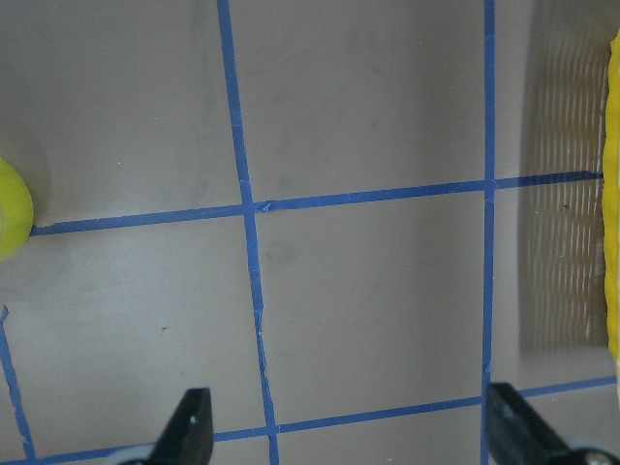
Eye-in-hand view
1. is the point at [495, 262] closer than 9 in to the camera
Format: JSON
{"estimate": false}
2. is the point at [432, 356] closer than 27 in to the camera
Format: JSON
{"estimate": true}
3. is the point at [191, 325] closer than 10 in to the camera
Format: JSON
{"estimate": false}
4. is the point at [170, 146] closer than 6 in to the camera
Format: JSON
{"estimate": false}
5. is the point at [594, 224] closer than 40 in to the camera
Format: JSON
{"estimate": true}
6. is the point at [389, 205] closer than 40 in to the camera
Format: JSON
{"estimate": true}
